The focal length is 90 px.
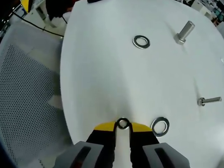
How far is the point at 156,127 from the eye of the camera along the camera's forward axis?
0.11 m

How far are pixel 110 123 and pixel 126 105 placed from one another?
0.04 metres

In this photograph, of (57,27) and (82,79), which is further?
(57,27)

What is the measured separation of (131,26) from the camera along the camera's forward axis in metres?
0.17

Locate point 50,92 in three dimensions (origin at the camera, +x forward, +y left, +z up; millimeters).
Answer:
(148, 127, -16)

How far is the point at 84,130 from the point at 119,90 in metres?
0.09

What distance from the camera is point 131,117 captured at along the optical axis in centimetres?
12.1

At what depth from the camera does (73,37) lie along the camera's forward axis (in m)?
0.17

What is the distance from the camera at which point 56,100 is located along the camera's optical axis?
0.479ft

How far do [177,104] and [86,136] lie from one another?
163mm

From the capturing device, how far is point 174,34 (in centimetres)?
15.5

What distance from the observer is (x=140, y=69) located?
0.452ft

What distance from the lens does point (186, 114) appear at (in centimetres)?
11.0

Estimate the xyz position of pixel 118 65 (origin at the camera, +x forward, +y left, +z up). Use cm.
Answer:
(14.3, -1.0, 3.1)

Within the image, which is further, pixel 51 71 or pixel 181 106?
pixel 51 71

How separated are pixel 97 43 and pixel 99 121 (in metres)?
0.14

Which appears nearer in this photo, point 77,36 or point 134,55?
point 134,55

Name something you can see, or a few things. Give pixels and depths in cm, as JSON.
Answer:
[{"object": "small washer", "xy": [123, 124], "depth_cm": 12.0}]
